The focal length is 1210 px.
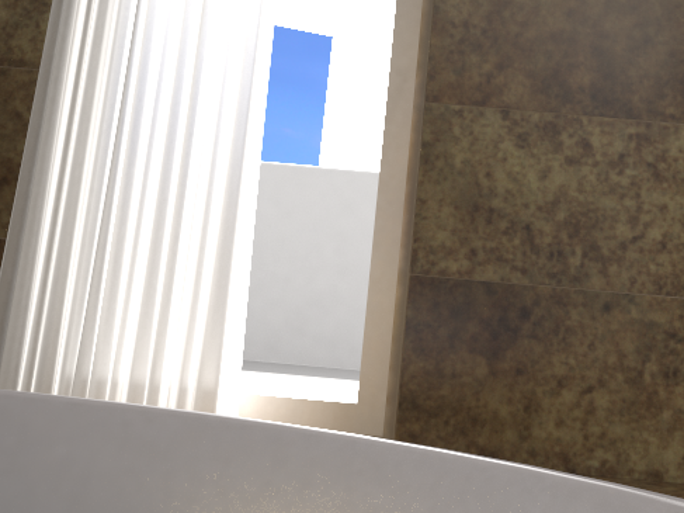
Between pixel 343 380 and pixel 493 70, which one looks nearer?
pixel 493 70

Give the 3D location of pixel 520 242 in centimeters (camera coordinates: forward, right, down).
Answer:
(256, 37, -3)

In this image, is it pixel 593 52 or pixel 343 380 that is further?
pixel 343 380

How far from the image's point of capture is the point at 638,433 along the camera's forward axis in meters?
2.53

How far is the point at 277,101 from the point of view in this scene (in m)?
18.6

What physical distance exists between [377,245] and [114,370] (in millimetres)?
586

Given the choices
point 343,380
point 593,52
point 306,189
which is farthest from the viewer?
point 306,189

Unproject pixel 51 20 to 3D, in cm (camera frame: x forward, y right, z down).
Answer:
(260, -62, -50)

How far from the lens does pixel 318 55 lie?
18.9 metres

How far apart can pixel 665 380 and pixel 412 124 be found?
75cm

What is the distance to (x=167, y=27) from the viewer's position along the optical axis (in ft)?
8.51

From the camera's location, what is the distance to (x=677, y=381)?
2.53 m

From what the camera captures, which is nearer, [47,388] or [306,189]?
[47,388]

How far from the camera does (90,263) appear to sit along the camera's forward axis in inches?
102

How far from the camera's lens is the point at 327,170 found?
204 inches

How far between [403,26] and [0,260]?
3.21 feet

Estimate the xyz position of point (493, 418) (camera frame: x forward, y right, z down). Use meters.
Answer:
(2.55, 0.31, 0.32)

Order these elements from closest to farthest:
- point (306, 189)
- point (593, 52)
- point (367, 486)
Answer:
point (367, 486)
point (593, 52)
point (306, 189)

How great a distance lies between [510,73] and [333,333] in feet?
8.93

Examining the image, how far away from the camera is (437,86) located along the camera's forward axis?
258 cm

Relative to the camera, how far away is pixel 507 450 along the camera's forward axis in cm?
255

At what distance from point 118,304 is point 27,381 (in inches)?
8.7

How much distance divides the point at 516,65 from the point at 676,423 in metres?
0.79
